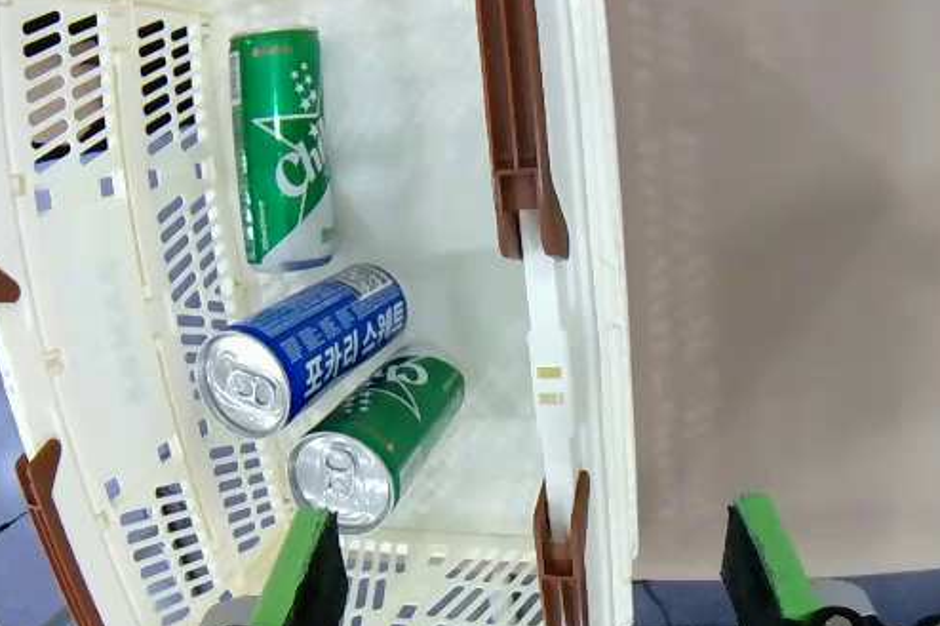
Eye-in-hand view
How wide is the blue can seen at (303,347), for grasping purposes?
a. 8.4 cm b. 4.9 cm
b.
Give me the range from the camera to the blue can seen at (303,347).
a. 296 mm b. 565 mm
a.
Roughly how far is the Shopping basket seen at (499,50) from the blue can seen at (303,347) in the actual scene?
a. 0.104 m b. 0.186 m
b.
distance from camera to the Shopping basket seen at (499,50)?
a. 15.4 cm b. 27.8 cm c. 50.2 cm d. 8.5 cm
a.
